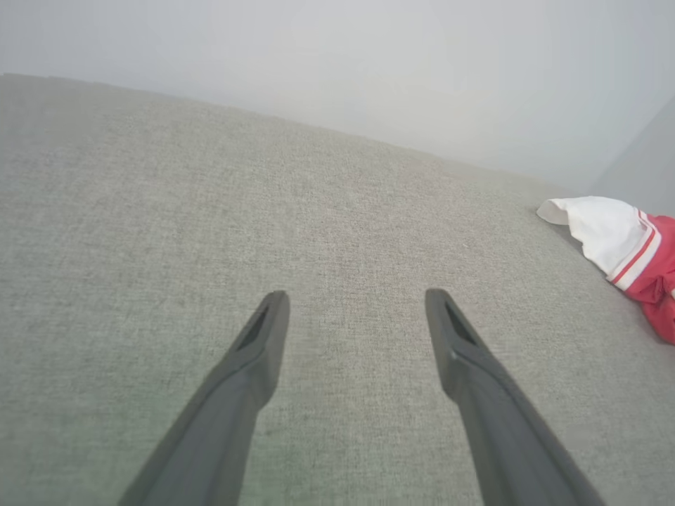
From where the picture was taken, point (35, 53) is about forty-five centimetres away.
The photo places point (640, 416) at a depth of twenty-one centimetres.
In camera coordinates, point (53, 383) has a depth of fifteen centimetres.
